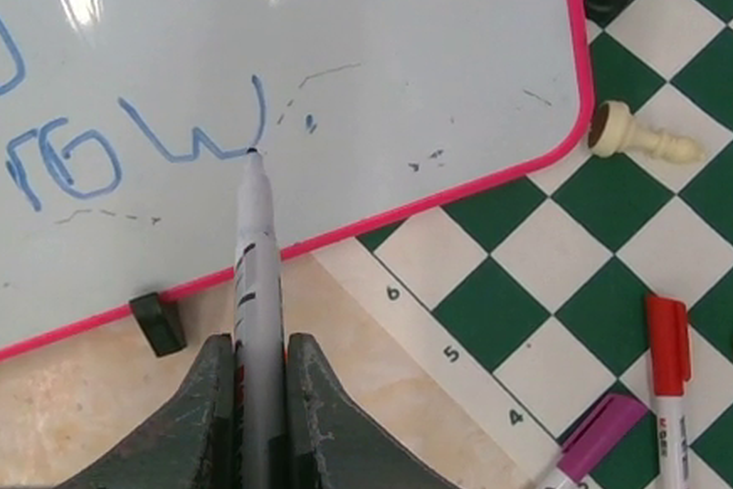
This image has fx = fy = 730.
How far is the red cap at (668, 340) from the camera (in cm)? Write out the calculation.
Actual size ≈ 3.9 cm
Edges: (665, 298), (674, 395)
Size in the image = √((674 - 665)² + (395 - 298)²) = 97 px
Depth = focal length × actual size / size in the image = 730 × 3.9 / 97 = 29.4 cm
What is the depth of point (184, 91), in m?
0.274
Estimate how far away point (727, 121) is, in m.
0.313
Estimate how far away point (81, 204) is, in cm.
29.4
